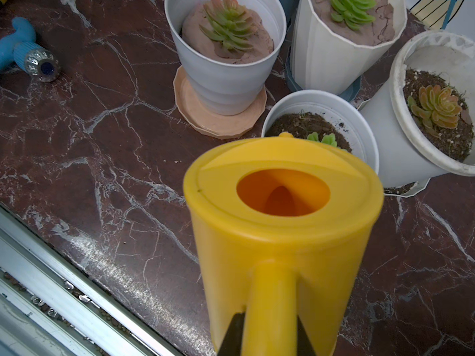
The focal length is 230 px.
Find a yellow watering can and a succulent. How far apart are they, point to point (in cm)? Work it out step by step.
Yellow watering can: pixel (304, 184), depth ≈ 11.5 cm
Succulent: pixel (351, 17), depth ≈ 28.3 cm
Gap across the image ≈ 22.2 cm
Depth gap = 28.3 - 11.5 = 16.8 cm
Straight-line distance = √(gap across the image² + depth gap²) = √(22.2² + 16.8²) = 27.8 cm
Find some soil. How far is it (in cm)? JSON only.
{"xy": [453, 142], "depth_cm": 29.1}
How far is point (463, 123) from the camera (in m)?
0.30
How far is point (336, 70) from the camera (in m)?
0.30
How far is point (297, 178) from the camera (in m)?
0.12
